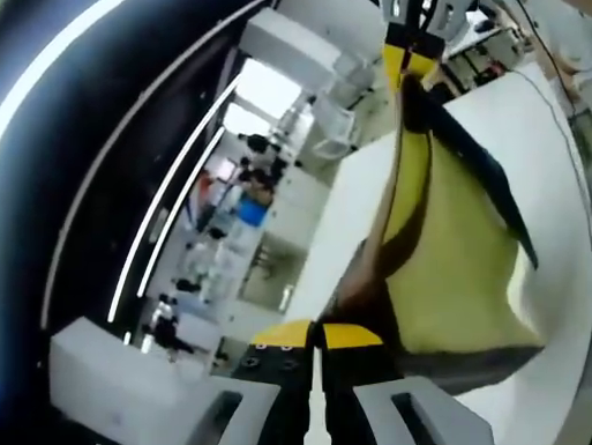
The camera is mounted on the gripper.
1. Which is the more faraway one, the spot at (x=354, y=35) or the spot at (x=250, y=9)?
the spot at (x=354, y=35)
2. Identify the one closer to the camera: the spot at (x=255, y=41) or the spot at (x=387, y=113).
the spot at (x=387, y=113)
3. Estimate depth: the spot at (x=234, y=194).
roughly 6.8 m
4. Out of the spot at (x=119, y=243) and the spot at (x=293, y=191), which is closer in?
the spot at (x=293, y=191)
5. From the spot at (x=119, y=243), how far is the spot at (x=234, y=194)?
roughly 3.6 m
6. Distance, the spot at (x=250, y=9) to the spot at (x=255, y=41)?
roughly 0.7 m
